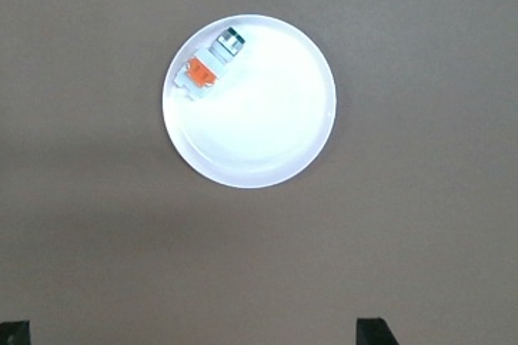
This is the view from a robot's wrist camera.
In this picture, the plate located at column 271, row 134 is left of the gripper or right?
Right for the plate.
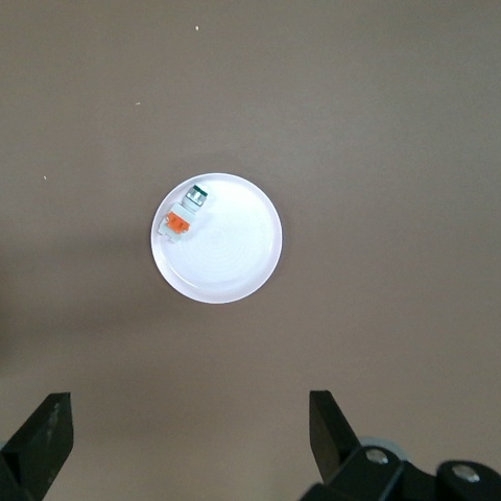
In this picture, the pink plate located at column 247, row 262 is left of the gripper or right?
Right for the pink plate.
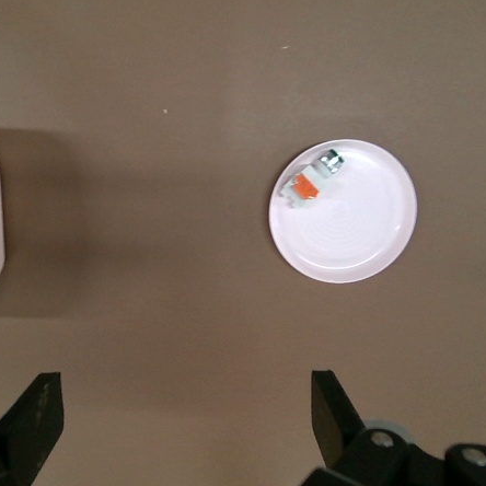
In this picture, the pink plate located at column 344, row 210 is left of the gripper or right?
Right for the pink plate located at column 344, row 210.
